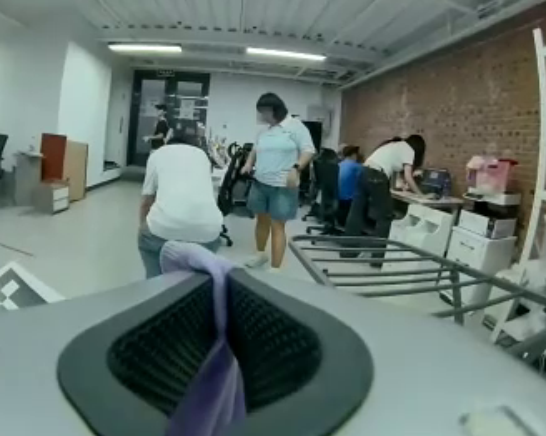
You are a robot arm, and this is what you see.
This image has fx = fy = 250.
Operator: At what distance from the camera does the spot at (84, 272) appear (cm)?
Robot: Measured from the camera, the spot at (84, 272) is 166.9 cm away.
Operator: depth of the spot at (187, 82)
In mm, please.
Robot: Relative to the camera, the spot at (187, 82) sits at a depth of 4089 mm.
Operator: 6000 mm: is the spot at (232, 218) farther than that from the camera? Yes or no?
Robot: no
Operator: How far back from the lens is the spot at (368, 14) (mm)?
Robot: The camera sees the spot at (368, 14) at a depth of 2431 mm.
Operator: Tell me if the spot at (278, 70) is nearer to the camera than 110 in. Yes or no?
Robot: no
